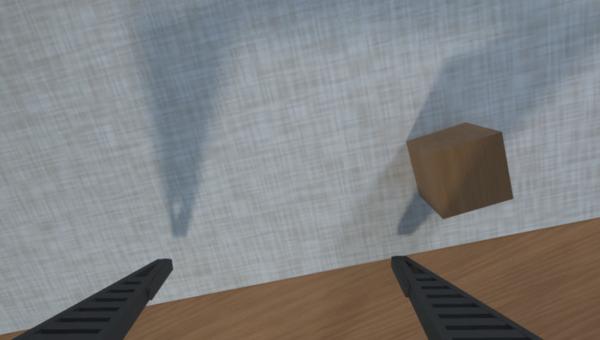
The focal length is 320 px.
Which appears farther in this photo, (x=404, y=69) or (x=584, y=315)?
(x=584, y=315)

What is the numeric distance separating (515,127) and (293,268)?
10.7 centimetres

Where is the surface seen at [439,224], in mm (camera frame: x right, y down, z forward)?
(59, 23, 137)

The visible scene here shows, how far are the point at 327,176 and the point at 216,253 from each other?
0.196ft

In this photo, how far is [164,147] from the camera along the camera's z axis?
0.13m

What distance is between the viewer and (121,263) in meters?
0.14

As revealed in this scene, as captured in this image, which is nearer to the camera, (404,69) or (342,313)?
(404,69)

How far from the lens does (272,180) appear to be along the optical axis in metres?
0.13

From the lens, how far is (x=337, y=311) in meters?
0.15

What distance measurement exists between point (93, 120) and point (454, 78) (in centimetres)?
14.0

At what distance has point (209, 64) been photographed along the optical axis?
12.1 cm

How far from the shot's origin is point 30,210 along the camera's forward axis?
0.453 ft

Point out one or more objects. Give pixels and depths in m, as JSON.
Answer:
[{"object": "cube", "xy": [460, 168], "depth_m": 0.106}]

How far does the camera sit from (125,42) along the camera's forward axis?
0.12m

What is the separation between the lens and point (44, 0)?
0.12 m

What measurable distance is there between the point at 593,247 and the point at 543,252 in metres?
0.02

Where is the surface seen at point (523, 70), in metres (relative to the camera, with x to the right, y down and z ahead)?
(0.083, -0.037, 0.121)
